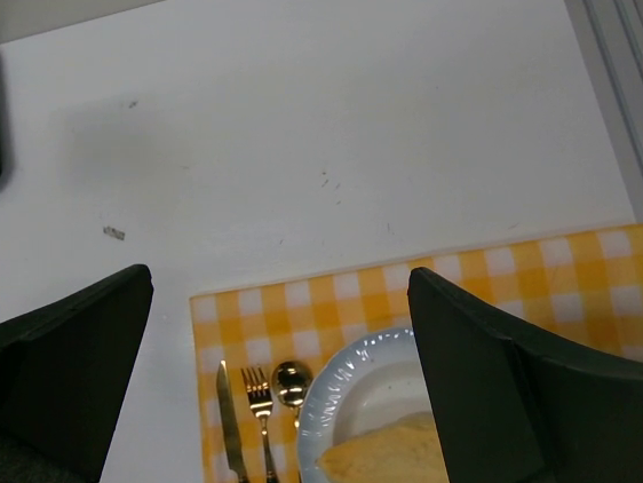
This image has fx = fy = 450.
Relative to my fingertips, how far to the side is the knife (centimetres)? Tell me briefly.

Probably 5.7 cm left.

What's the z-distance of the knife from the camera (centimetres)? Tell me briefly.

That's 44.6 cm.

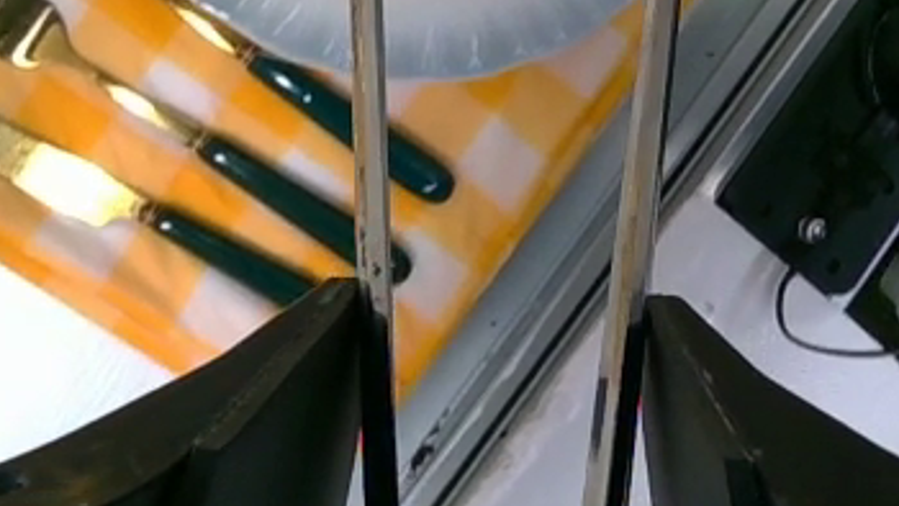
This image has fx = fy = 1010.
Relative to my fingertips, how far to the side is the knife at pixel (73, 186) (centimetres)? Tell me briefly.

Probably 14.7 cm left.

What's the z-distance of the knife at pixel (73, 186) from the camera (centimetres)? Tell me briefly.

That's 32.8 cm.

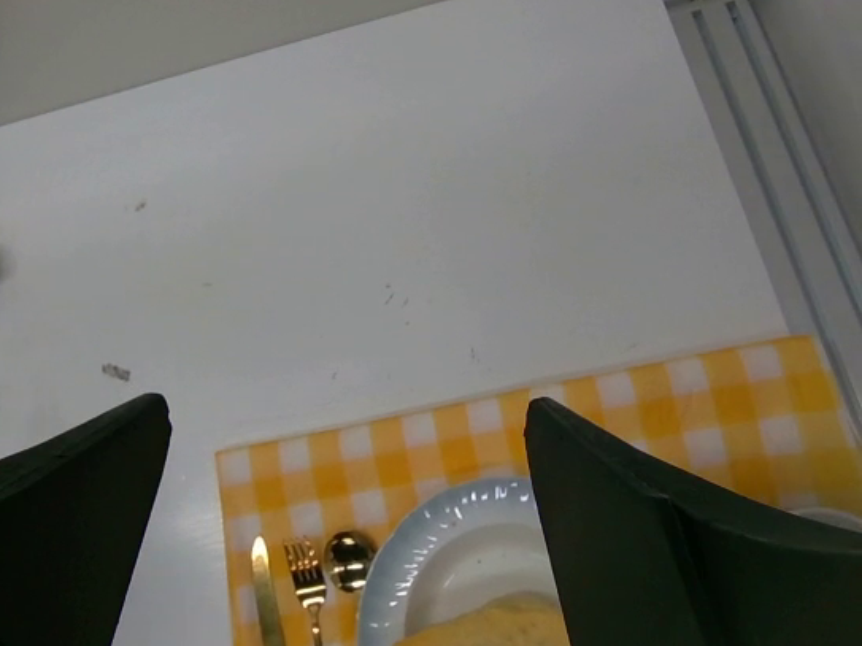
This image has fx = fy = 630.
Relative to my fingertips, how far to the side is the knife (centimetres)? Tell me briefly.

Probably 6.8 cm left.

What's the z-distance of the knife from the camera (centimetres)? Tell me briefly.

That's 46.8 cm.

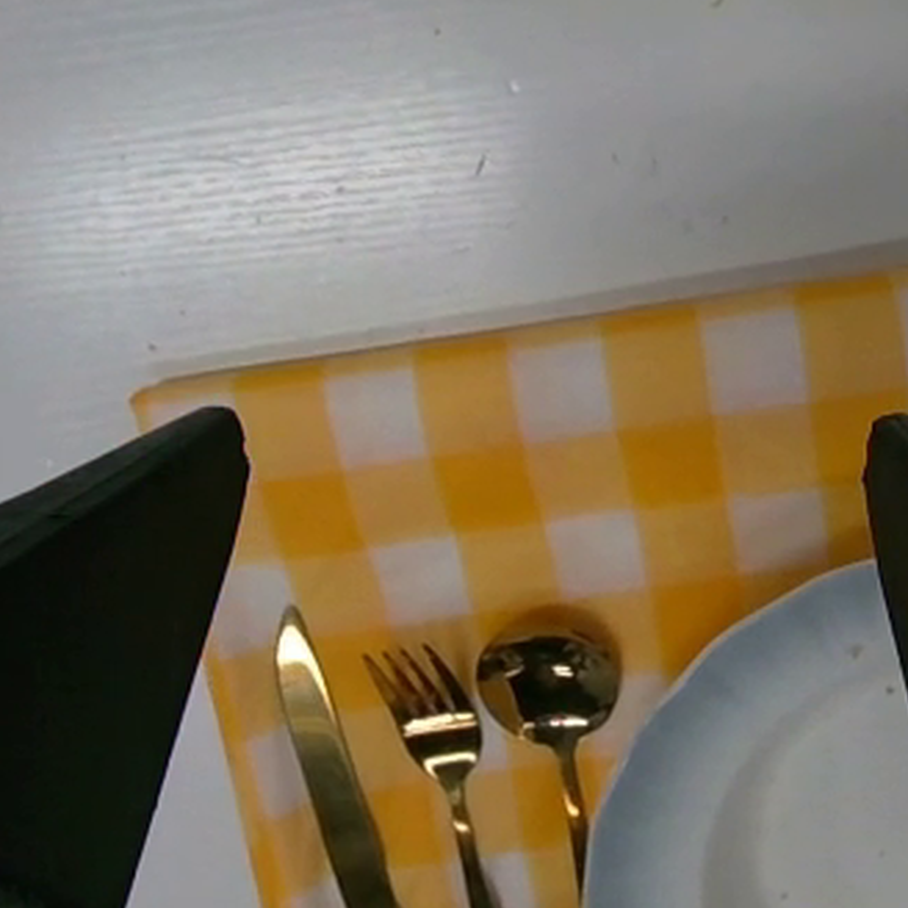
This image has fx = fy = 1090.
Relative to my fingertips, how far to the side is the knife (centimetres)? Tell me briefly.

Probably 7.0 cm left.

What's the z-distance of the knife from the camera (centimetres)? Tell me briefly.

That's 32.1 cm.

